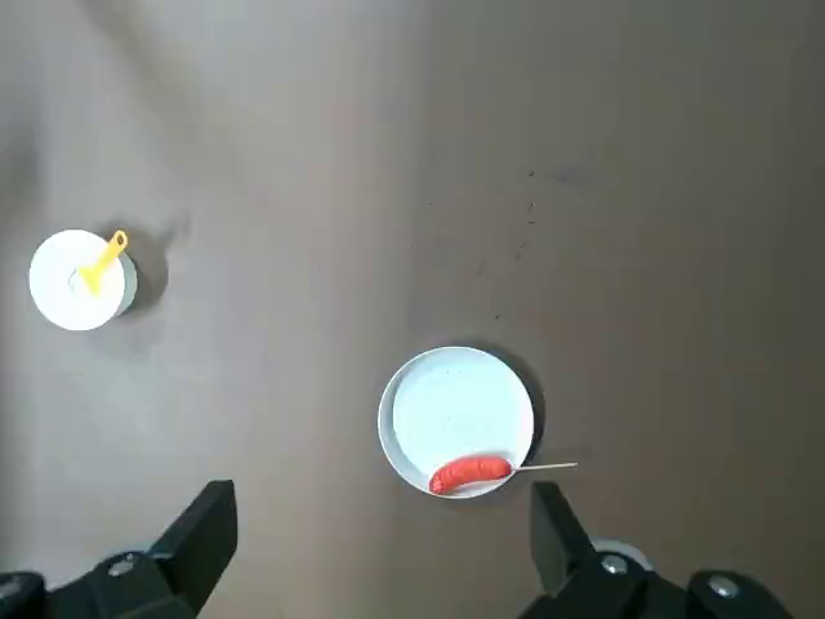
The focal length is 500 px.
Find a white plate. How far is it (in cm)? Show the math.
Pixel: (454, 402)
Endpoints: (379, 437), (526, 393)
Size in pixels = sqrt((526 - 379)^2 + (437 - 393)^2) = 153 px
Actual size ≈ 18.4 cm
Depth = focal length * actual size / size in pixels = 500 * 18.4 / 153 = 60.1 cm
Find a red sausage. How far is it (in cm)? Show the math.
Pixel: (468, 470)
Endpoints: (429, 482), (507, 461)
Size in pixels = sqrt((507 - 429)^2 + (482 - 461)^2) = 81 px
Actual size ≈ 9.6 cm
Depth = focal length * actual size / size in pixels = 500 * 9.6 / 81 = 59.3 cm
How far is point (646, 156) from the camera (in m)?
0.575
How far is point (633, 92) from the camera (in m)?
0.572
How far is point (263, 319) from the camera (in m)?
0.620
